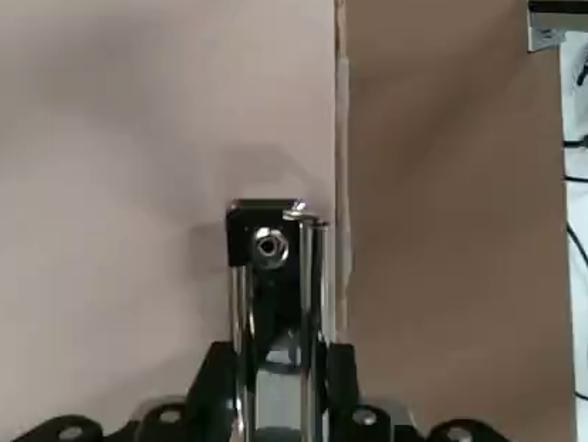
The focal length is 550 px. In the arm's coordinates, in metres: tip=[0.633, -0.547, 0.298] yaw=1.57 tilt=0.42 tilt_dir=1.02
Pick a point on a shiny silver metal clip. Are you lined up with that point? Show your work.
Shiny silver metal clip: at (277, 356)
Going straight down, the gripper lands at: (284, 372)
Error right in the picture: about -0.004 m
Error up in the picture: about 0.012 m
Picture right, in the arm's axes = (cos(yaw), sin(yaw)) = (cos(1.57), sin(1.57)) = (0.001, 1.000)
Picture up, in the arm's axes = (-sin(yaw), cos(yaw)) = (-1.000, 0.001)
Move = error right * picture right + error up * picture up = -0.004 * (0.001, 1.000) + 0.012 * (-1.000, 0.001) = (-0.012, -0.004) m
Goal = tip + move = (0.633, -0.547) + (-0.012, -0.004) = (0.621, -0.551) m
Length of the move = sqrt((-0.012)^2 + (-0.004)^2) = 0.013 m
Lined up (within 0.02 m)? 0.013 < 0.02, so yes
